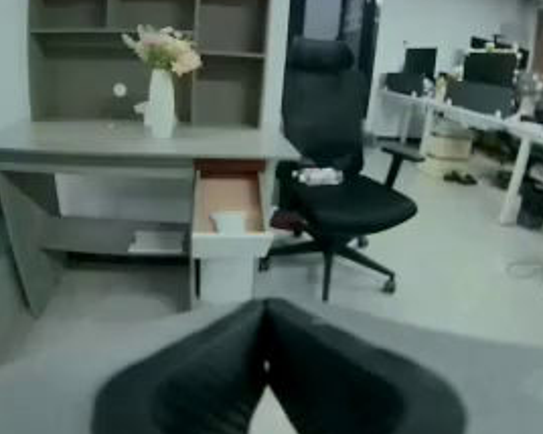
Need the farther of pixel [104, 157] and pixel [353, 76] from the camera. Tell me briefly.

Farther: pixel [353, 76]

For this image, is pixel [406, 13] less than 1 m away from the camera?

Nope.

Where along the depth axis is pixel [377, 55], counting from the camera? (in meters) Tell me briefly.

Roughly 3.41 m.

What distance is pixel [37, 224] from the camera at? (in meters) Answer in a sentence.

It's roughly 0.99 m from the lens.

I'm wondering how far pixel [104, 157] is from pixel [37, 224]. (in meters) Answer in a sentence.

It's about 0.53 m.

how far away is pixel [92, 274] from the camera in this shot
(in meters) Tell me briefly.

Approximately 1.28 m.

